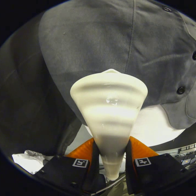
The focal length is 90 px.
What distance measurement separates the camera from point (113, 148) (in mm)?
96

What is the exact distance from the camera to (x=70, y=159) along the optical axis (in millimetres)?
65

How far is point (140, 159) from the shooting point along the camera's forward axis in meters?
0.057

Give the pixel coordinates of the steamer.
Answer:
[109, 108]

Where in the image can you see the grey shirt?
[99, 41]

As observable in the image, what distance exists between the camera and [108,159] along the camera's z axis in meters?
0.097

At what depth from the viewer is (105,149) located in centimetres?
9.8

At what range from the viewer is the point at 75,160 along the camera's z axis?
64 millimetres

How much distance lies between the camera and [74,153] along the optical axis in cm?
8.6
